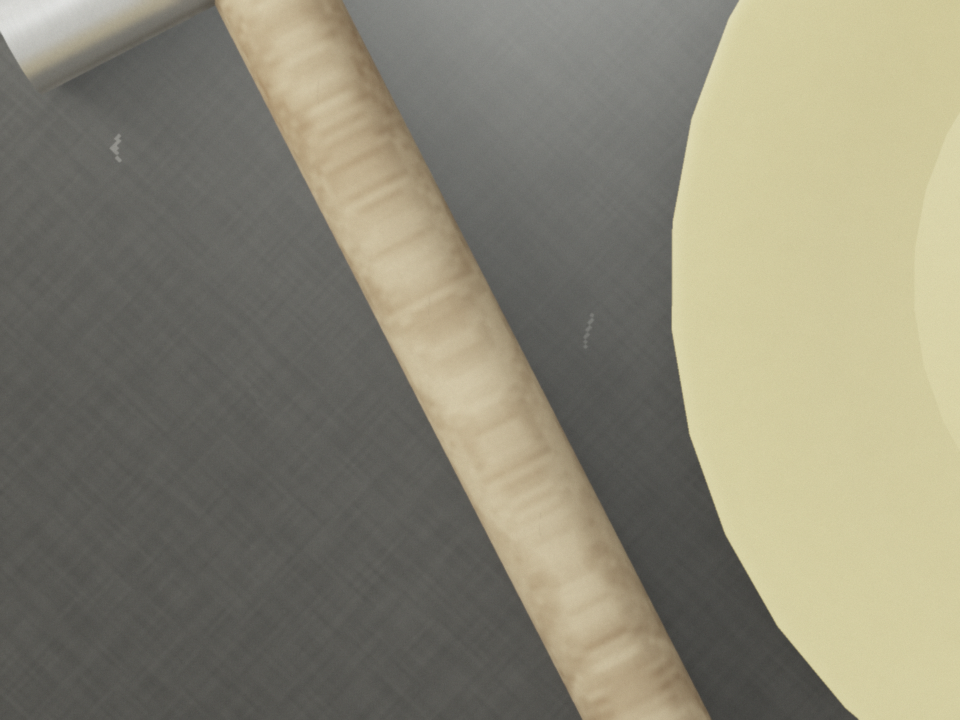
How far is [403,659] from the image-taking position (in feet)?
1.913

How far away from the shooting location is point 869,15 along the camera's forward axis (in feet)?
1.859

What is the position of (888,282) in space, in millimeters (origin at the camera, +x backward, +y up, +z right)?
(-575, 17, 90)

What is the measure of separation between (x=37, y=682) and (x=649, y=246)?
16.7cm

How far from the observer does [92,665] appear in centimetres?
58.3

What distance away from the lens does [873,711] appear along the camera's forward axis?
560 mm

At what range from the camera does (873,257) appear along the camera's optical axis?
1.884 ft

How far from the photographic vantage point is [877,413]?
574 millimetres

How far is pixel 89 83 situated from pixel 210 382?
7.2 cm

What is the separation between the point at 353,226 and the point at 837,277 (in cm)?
10.7

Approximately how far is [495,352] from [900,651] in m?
0.109

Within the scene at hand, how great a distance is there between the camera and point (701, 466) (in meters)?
0.559

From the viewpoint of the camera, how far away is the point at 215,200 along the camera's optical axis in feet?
1.906

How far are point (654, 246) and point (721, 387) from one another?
0.039m

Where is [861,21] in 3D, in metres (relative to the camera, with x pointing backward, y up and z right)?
(-0.566, 0.073, 0.083)

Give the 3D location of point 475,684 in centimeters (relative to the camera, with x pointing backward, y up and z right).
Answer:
(-58.3, -7.2, -0.1)

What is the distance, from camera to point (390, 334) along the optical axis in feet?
1.846

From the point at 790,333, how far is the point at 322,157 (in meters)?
0.108
